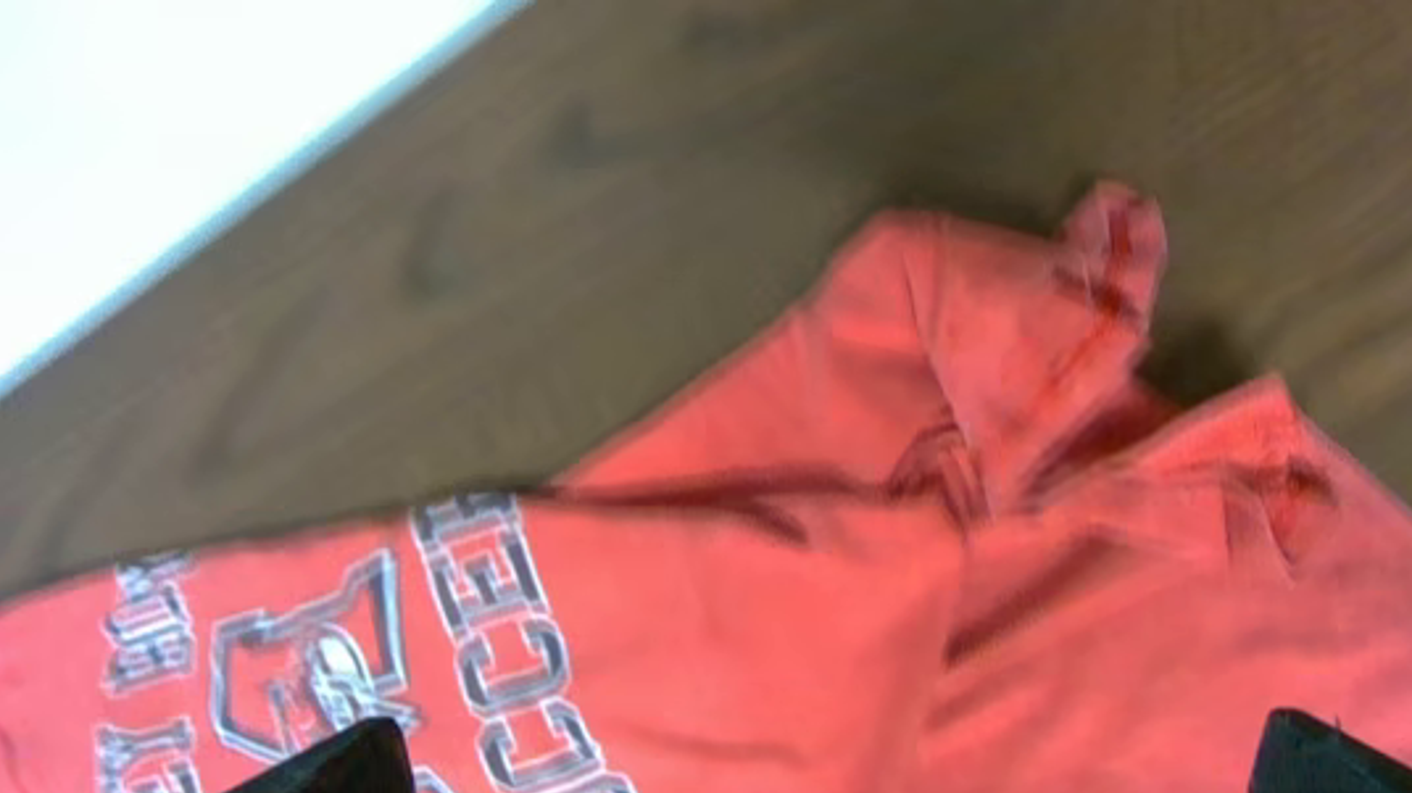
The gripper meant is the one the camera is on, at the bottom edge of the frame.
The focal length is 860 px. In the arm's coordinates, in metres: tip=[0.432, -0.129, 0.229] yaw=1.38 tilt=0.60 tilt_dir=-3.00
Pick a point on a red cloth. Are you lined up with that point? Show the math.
Red cloth: pixel (828, 683)
Going straight down, the gripper lands at: (961, 644)
Offset right in the picture ≈ -0.052 m
Offset up in the picture ≈ -0.016 m
Picture right, in the arm's axes = (cos(yaw), sin(yaw)) = (cos(1.38), sin(1.38)) = (0.190, 0.982)
Picture up, in the arm's axes = (-sin(yaw), cos(yaw)) = (-0.982, 0.190)
Move = offset right × picture right + offset up × picture up = -0.052 × (0.190, 0.982) + (-0.016) × (-0.982, 0.190) = (0.006, -0.054) m
Goal = tip + move = (0.432, -0.129) + (0.006, -0.054) = (0.438, -0.183) m
Length of the move = √(0.006² + (-0.054)²) = 0.054 m
Lined up (within 0.02 m)? 0.054 ≥ 0.02, so no
